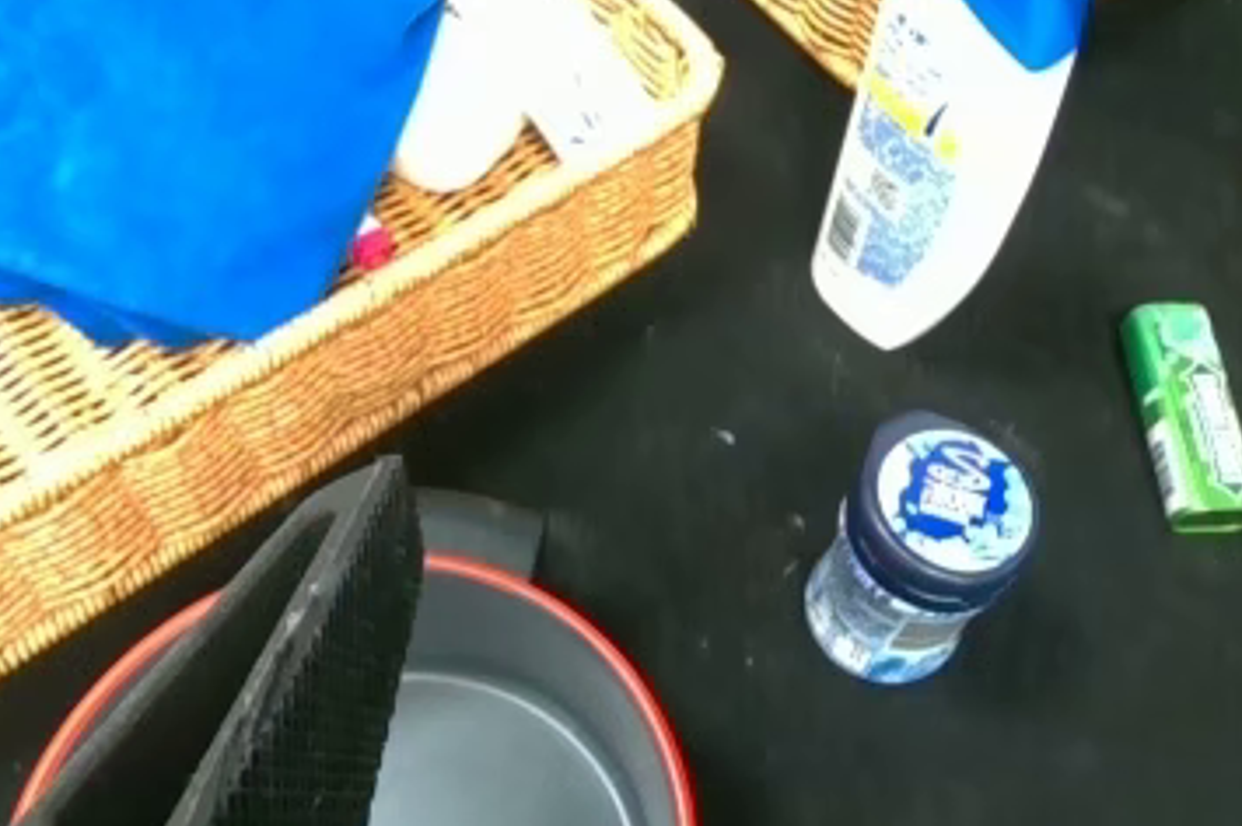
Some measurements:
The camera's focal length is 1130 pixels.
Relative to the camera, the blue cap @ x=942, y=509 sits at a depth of 28.1 centimeters.
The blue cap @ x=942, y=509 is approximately 4.4 centimeters in width.
